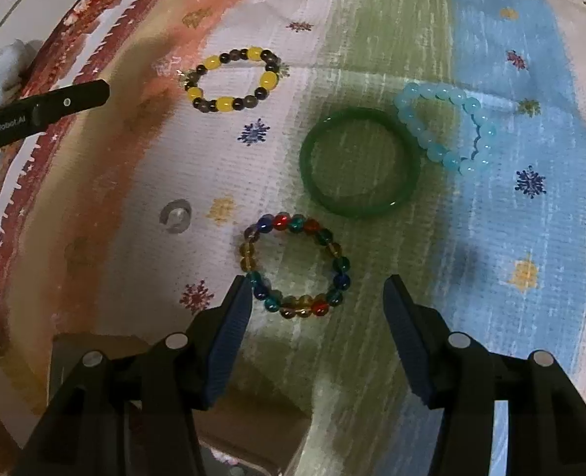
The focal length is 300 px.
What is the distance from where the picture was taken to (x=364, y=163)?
0.18 meters

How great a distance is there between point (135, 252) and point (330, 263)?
14.4 centimetres

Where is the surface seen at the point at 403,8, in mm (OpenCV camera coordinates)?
(95, -204, 198)

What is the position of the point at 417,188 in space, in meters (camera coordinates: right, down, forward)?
(0.074, -0.029, 0.167)

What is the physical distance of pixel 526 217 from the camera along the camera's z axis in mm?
143

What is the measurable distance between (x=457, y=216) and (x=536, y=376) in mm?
119

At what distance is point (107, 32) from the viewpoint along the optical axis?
0.33 metres

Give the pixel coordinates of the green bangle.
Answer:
(358, 160)

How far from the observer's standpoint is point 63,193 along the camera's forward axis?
0.25 metres

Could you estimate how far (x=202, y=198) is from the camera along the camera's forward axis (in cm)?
20.2

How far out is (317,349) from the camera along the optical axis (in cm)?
16.4

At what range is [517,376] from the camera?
6.2cm

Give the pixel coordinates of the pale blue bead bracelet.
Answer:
(446, 128)

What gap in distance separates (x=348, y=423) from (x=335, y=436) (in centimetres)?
1.2

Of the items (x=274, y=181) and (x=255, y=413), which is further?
(x=274, y=181)

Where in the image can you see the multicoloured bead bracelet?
(294, 267)

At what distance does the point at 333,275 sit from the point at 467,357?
0.352 feet

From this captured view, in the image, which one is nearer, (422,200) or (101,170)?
(422,200)

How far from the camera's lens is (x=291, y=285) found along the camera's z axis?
17.5cm

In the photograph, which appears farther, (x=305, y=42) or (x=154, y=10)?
(x=154, y=10)
